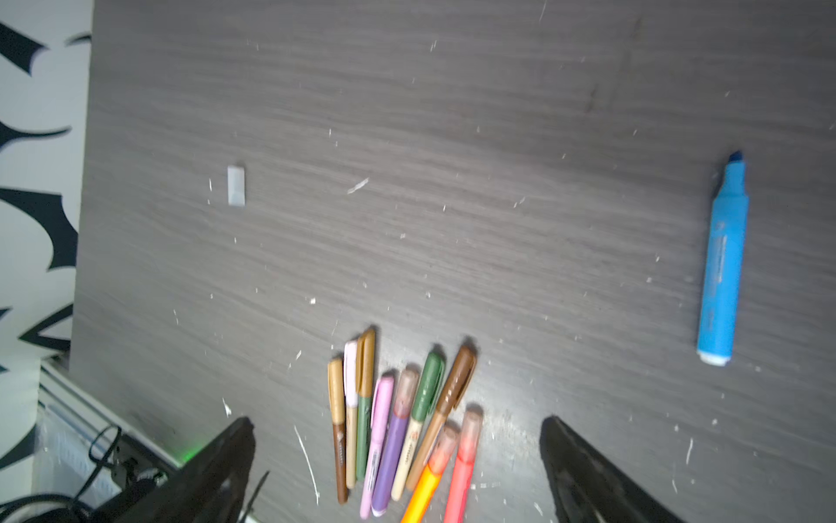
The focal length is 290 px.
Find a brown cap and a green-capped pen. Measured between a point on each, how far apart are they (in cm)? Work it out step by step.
Brown cap: pixel (463, 367), depth ≈ 23.9 cm
Green-capped pen: pixel (433, 367), depth ≈ 24.8 cm
Offset in the image plane ≈ 2.3 cm
Depth offset = 24.8 − 23.9 = 0.9 cm
Straight-line distance = √(offset in the image plane² + depth offset²) = √(2.3² + 0.9²) = 2.5 cm
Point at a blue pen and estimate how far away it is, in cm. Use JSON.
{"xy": [727, 238], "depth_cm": 18.1}
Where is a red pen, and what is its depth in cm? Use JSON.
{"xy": [471, 426], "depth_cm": 24.7}
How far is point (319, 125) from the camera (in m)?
0.29
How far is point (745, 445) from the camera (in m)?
0.19
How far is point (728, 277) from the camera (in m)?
0.18
